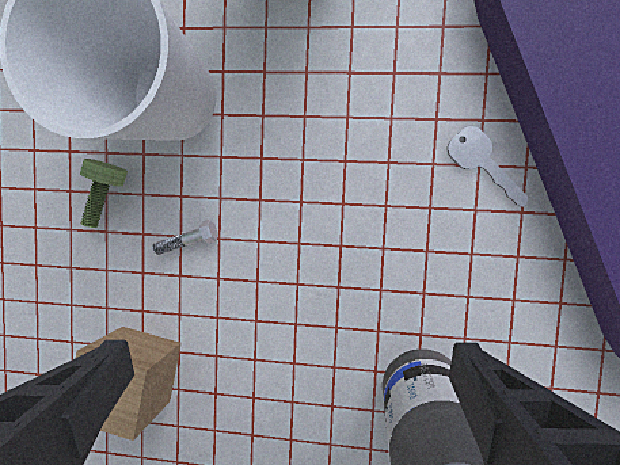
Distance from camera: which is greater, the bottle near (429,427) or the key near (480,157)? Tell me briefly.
The key is the more distant one.
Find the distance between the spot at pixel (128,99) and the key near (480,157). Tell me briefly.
Close to 207 millimeters.
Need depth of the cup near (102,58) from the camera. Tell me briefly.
About 207 millimeters from the camera.
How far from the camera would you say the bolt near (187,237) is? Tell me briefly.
It's 234 millimeters away.
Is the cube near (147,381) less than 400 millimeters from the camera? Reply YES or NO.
YES.
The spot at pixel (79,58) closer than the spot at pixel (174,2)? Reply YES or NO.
YES.
